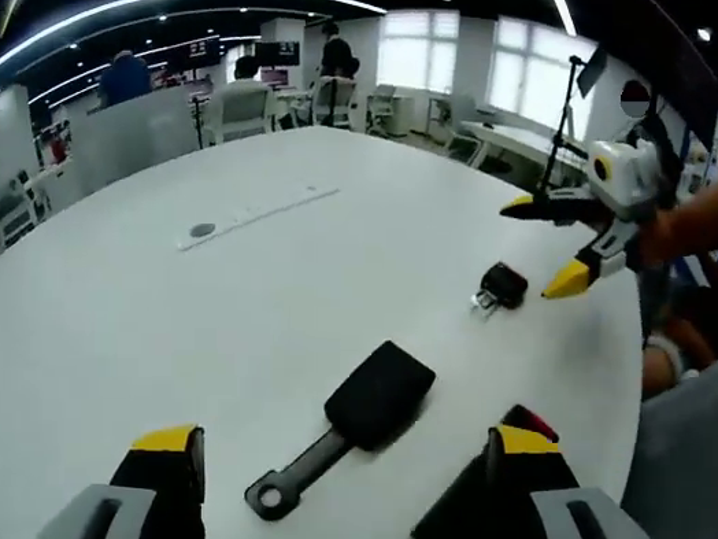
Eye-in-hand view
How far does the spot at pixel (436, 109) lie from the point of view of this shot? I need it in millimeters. Around 4006 mm
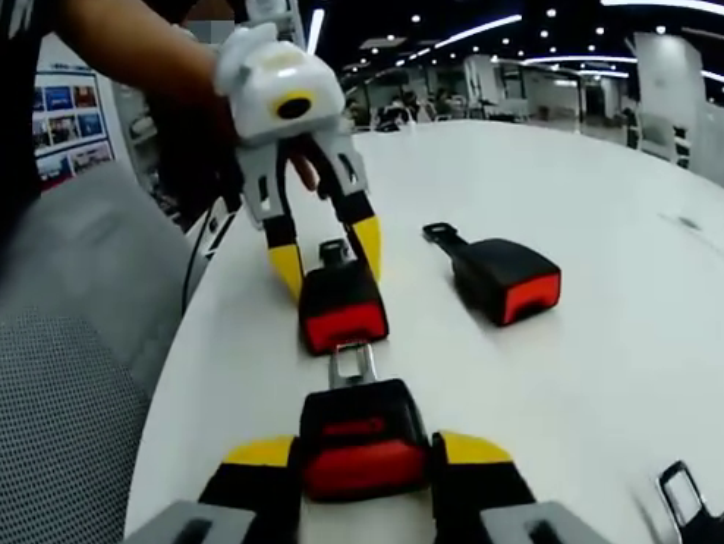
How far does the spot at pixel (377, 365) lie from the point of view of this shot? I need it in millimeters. Around 162 mm
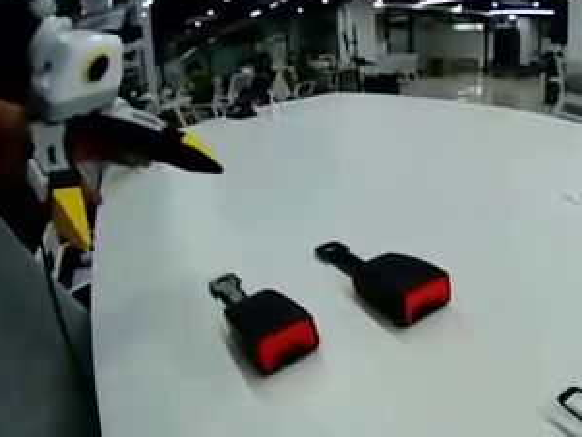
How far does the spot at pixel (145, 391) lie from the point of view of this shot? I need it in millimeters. Around 267 mm
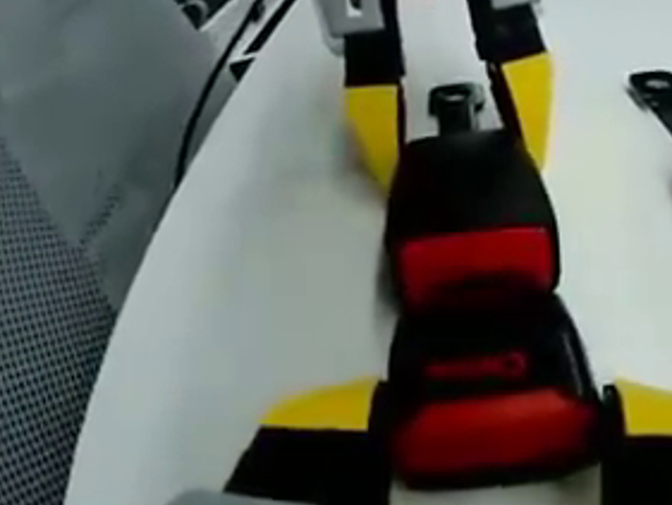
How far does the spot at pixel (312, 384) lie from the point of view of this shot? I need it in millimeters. Around 149 mm
